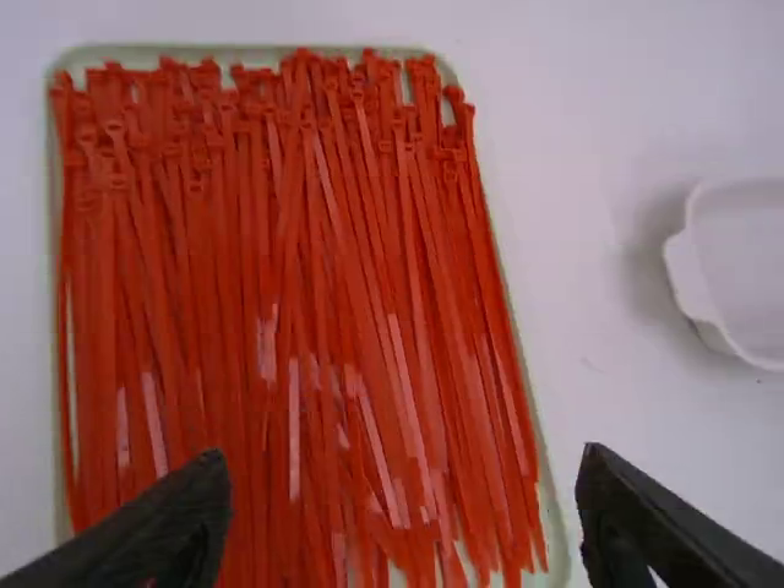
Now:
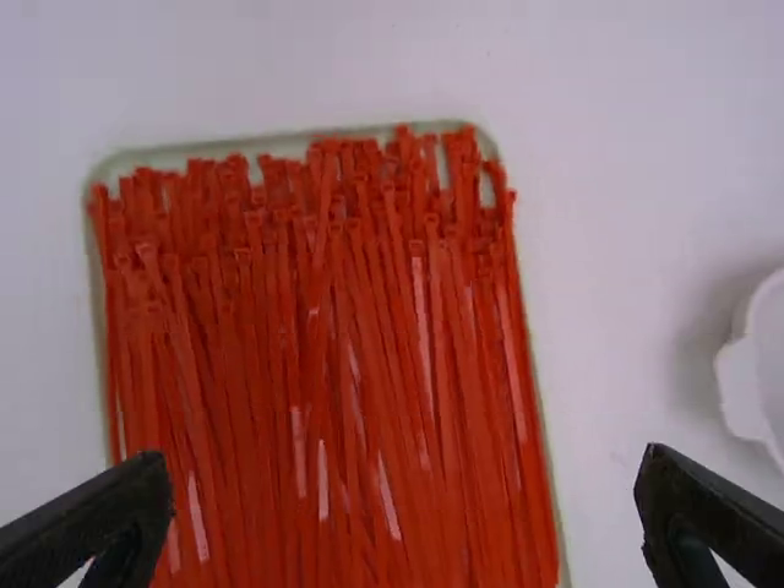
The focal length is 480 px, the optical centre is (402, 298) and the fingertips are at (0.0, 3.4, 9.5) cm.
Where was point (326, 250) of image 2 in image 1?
[298, 144]
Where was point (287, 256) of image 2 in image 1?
[260, 145]
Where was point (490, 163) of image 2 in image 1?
[449, 88]
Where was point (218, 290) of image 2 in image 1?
[188, 173]
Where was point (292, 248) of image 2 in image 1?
[265, 139]
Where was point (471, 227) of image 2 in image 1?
[434, 136]
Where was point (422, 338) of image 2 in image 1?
[392, 226]
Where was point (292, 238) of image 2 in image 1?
[265, 131]
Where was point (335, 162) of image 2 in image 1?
[306, 73]
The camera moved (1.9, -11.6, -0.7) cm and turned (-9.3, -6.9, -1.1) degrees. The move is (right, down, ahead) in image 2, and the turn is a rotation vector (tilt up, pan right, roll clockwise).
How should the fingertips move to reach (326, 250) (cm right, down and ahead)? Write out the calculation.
In image 1: (298, 144)
Lens distortion: small
Corrected for the turn = (298, 144) rotated by (9.3, 6.9, 1.1) degrees = (356, 55)
Disparity in y = 55 - 250 = -195 px
Pixels from centre = 55 - 298 = -243 px
Depth = (focal length × move down - pixels from centre × move ahead) / disparity = (480 × (-11.6) - (-243) × (-0.7)) / (-195) = (-5568 - 170.1) / (-195) = -5738.1 / (-195) = 29.4 cm
Right of the camera = (x - centre x) × depth / focal length = (326 - 402) × 29.4 / 480 = -4.7 cm
Down from the camera = (y - centre y) × depth / focal length = (250 - 298) × 29.4 / 480 = -2.9 cm
From the fingertips = (right, down, depth) - fingertips = (-4.7, -2.9, 29.4) - (0.0, 3.4, 9.5) = (-4.7, -6.3, 19.9) cm
If I closed now, would that point be between the fingertips? no
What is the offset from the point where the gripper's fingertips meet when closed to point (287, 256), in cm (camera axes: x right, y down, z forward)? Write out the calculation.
In image 1: (260, 145)
Lens distortion: small
Corrected for the turn = (260, 145) rotated by (9.3, 6.9, 1.1) degrees = (317, 57)
Disparity in y = 57 - 256 = -199 px
Pixels from centre = 57 - 298 = -241 px
Depth = (focal length × move down - pixels from centre × move ahead) / disparity = (480 × (-11.6) - (-241) × (-0.7)) / (-199) = (-5568 - 168.7) / (-199) = -5736.7 / (-199) = 28.8 cm
Right of the camera = (x - centre x) × depth / focal length = (287 - 402) × 28.8 / 480 = -6.9 cm
Down from the camera = (y - centre y) × depth / focal length = (256 - 298) × 28.8 / 480 = -2.5 cm
From the fingertips = (right, down, depth) - fingertips = (-6.9, -2.5, 28.8) - (0.0, 3.4, 9.5) = (-6.9, -5.9, 19.3) cm
If I closed now, would that point be between the fingertips? no
